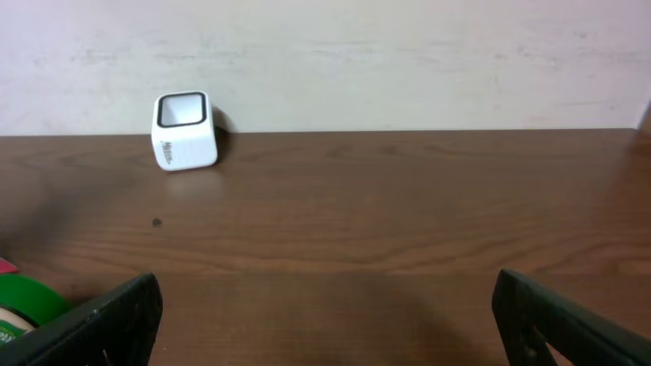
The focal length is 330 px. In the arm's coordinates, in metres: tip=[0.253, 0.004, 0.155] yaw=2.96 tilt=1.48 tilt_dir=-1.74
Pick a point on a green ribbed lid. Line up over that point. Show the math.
Green ribbed lid: at (27, 296)
Spot straight below the gripper: below the picture
Error right in the picture ≈ -0.214 m
Error up in the picture ≈ 0.093 m
Picture right, in the arm's axes = (cos(yaw), sin(yaw)) = (cos(2.96), sin(2.96)) = (-0.984, 0.181)
Picture up, in the arm's axes = (-sin(yaw), cos(yaw)) = (-0.181, -0.984)
Move = error right * picture right + error up * picture up = -0.214 * (-0.984, 0.181) + 0.093 * (-0.181, -0.984) = (0.194, -0.130) m
Goal = tip + move = (0.253, 0.004) + (0.194, -0.130) = (0.447, -0.126) m
Distance to move = sqrt(0.194^2 + (-0.130)^2) = 0.234 m
Lined up before the move (within 0.02 m)? 0.234 >= 0.02, so no
